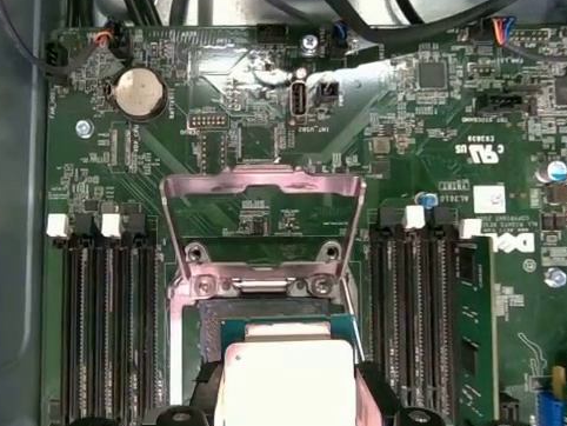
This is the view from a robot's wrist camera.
Question: If a horizontal line swept up the image from its bottom edge, which would it touch first, the cpu or the coin battery located at (138, 92)?
Answer: the cpu

Question: Which edge of the image, right or left, should be trimmed inward to remove the coin battery located at (138, 92) while keeping the cpu?
Answer: left

Question: If the cpu and the coin battery located at (138, 92) swapped places, would the cpu end up farther right in the picture?
Answer: no

